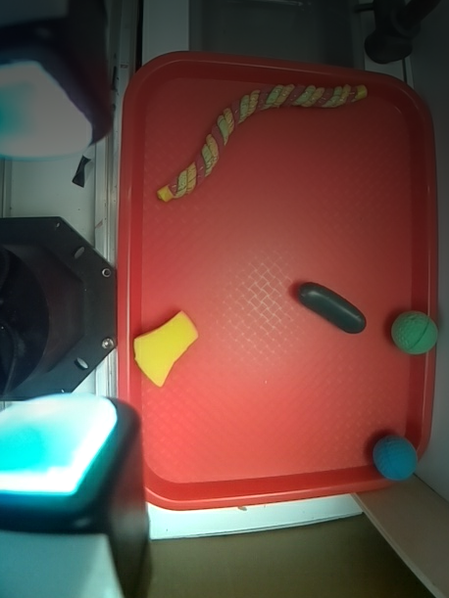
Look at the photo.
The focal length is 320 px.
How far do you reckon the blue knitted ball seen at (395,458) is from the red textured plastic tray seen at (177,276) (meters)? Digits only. 0.256
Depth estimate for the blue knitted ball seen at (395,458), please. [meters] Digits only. 0.289
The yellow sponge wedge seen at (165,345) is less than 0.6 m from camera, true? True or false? True
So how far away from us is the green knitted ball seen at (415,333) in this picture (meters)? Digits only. 0.286
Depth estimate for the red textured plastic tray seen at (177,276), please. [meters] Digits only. 0.285
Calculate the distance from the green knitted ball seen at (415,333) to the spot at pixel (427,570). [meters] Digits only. 0.182
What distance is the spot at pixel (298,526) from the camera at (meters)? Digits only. 0.316
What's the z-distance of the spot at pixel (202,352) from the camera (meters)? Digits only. 0.292
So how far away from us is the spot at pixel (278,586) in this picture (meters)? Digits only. 0.253
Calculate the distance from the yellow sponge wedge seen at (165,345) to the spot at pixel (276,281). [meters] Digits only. 0.114
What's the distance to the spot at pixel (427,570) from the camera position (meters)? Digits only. 0.208
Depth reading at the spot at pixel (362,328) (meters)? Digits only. 0.284
